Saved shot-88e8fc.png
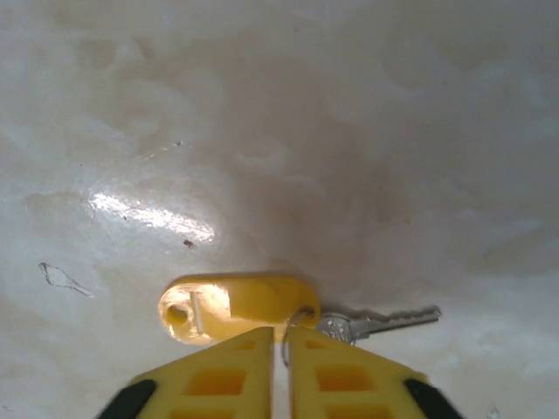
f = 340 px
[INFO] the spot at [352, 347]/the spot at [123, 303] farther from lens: the spot at [123, 303]
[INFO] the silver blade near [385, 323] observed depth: 4.2 inches
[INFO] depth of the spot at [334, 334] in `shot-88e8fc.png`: 4.2 inches
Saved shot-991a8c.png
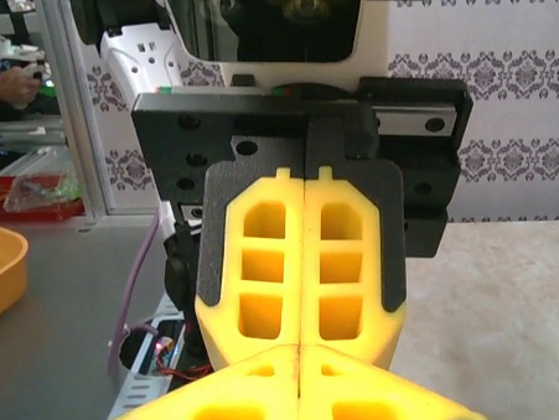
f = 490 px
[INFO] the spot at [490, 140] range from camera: 28.6 inches
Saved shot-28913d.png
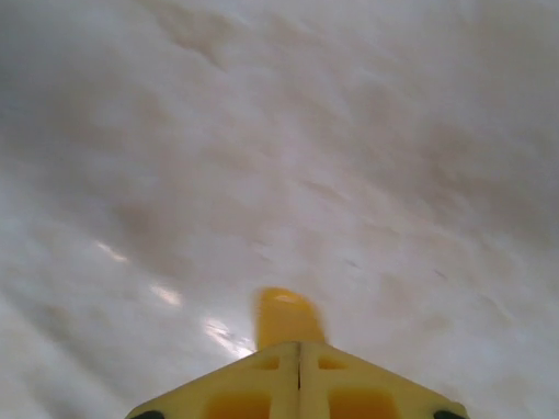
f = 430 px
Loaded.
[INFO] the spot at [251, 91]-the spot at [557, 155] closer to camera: the spot at [557, 155]
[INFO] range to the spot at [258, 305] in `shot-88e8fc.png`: 4.0 inches
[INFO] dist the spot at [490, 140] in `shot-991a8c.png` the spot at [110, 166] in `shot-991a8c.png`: 23.3 inches
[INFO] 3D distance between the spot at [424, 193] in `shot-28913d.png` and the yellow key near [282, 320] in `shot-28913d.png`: 4.0 inches
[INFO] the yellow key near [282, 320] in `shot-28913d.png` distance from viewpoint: 9.3 inches
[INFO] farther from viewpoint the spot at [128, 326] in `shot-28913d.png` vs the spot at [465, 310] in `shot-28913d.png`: the spot at [128, 326] in `shot-28913d.png`
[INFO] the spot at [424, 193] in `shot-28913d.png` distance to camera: 8.6 inches
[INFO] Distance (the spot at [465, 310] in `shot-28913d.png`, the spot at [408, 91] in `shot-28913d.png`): 4.6 inches
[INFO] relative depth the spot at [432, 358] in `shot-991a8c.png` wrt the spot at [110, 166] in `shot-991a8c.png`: -11.8 inches
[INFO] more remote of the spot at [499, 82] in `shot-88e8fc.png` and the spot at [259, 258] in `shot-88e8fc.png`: the spot at [259, 258] in `shot-88e8fc.png`
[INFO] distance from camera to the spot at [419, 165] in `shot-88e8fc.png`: 3.4 inches
